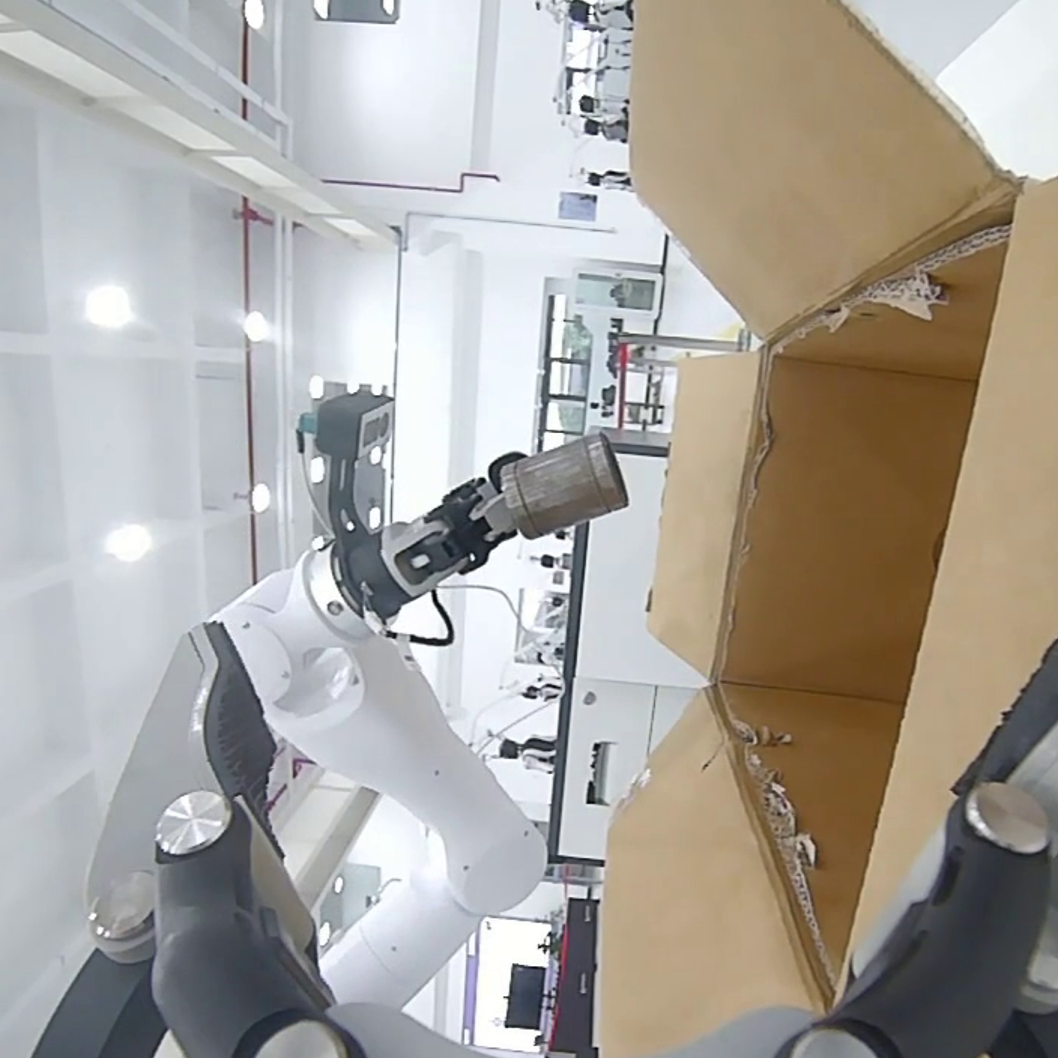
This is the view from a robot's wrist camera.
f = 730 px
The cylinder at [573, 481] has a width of 5.1 centimeters.
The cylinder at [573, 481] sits 46.7 centimeters from the camera.
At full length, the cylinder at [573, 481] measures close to 7.4 centimeters.
